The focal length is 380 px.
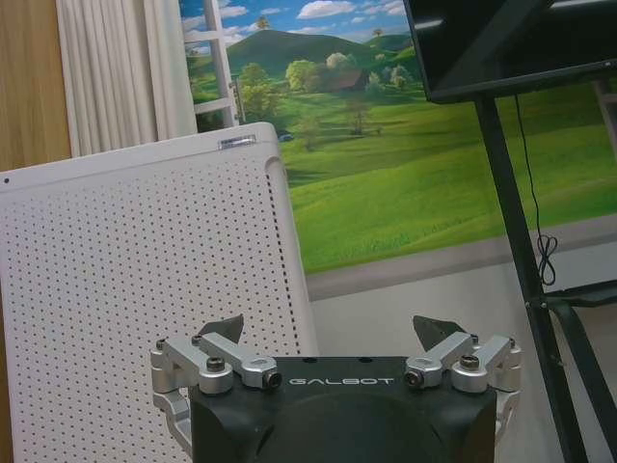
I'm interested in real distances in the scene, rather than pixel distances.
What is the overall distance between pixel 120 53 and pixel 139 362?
0.96m

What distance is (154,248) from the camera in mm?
688

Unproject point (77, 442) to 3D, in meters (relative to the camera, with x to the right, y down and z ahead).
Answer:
(-0.403, 0.357, 0.653)

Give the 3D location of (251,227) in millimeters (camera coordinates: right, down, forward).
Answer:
(-106, -16, 688)

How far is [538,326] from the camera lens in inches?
39.94

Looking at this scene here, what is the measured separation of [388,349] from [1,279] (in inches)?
38.24

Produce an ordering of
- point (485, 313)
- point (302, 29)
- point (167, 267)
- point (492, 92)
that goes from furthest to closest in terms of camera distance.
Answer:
1. point (302, 29)
2. point (485, 313)
3. point (492, 92)
4. point (167, 267)

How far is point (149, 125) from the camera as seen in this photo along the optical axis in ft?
3.66

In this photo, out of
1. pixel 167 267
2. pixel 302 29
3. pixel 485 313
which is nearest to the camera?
pixel 167 267

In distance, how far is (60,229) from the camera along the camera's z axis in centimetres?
69.8

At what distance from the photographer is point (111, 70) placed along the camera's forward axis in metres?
1.14

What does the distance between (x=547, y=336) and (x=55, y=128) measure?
1460 millimetres

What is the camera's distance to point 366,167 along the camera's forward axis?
122.8 cm

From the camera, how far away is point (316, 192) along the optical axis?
122.5 cm

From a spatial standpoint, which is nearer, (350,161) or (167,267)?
(167,267)

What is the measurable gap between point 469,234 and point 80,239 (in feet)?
3.44

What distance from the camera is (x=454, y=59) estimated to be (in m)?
0.98

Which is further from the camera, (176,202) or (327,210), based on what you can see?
(327,210)

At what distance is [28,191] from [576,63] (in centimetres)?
131.1

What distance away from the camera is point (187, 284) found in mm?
678

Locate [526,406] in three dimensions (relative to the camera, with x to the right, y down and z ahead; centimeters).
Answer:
(64.8, 50.9, 112.5)

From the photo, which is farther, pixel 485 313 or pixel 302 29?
pixel 302 29

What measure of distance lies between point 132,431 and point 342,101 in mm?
1075
